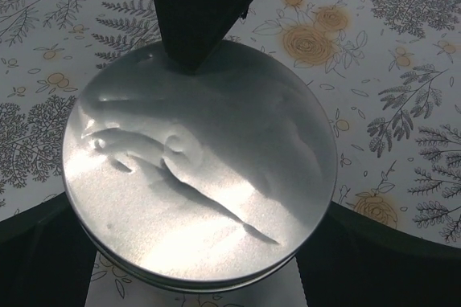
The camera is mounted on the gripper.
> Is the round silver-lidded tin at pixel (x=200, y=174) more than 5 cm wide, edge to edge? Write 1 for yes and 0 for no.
1
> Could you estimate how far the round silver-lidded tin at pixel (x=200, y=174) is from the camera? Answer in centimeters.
8.9
